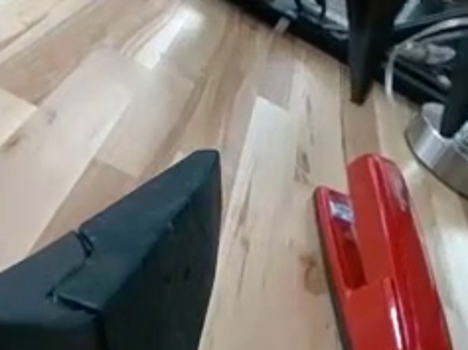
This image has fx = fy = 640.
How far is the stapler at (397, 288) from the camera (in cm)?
38.3
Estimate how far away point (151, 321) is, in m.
0.07
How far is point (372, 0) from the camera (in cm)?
36.8
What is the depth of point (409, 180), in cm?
61.0
